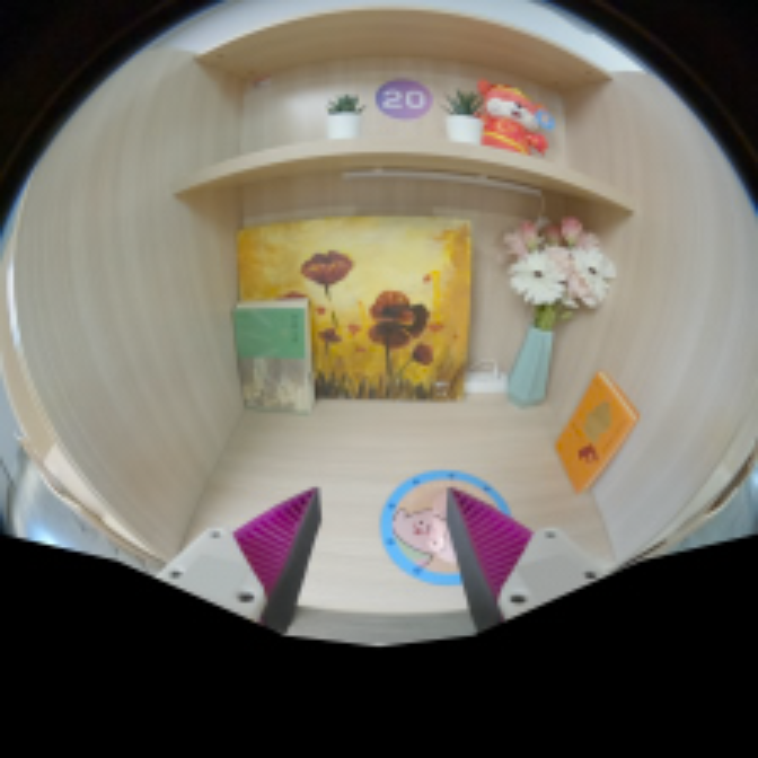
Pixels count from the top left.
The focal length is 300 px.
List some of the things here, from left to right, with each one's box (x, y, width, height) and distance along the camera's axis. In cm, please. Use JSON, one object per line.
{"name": "green book", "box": [233, 298, 82, 115], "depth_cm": 58.3}
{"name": "yellow flower painting", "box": [237, 217, 233, 182], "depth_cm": 57.7}
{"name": "round blue coaster", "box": [379, 470, 132, 115], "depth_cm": 38.1}
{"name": "white power strip", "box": [464, 369, 44, 27], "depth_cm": 69.5}
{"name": "white and pink flower", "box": [504, 233, 24, 28], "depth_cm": 48.6}
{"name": "small potted plant", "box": [504, 217, 112, 189], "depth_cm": 42.4}
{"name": "light blue vase", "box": [508, 325, 44, 81], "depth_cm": 57.8}
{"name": "white and pink flower", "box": [511, 250, 54, 55], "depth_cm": 45.2}
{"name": "white and pink flower", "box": [518, 220, 23, 30], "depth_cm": 44.6}
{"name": "white and pink flower", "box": [541, 223, 21, 24], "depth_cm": 45.2}
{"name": "white and pink flower", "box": [545, 247, 30, 30], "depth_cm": 41.4}
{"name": "orange book", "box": [555, 372, 85, 119], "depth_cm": 39.2}
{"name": "white and pink flower", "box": [562, 217, 20, 30], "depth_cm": 38.8}
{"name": "white and pink flower", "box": [565, 274, 27, 34], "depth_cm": 42.0}
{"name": "white and pink flower", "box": [575, 250, 41, 58], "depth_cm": 40.6}

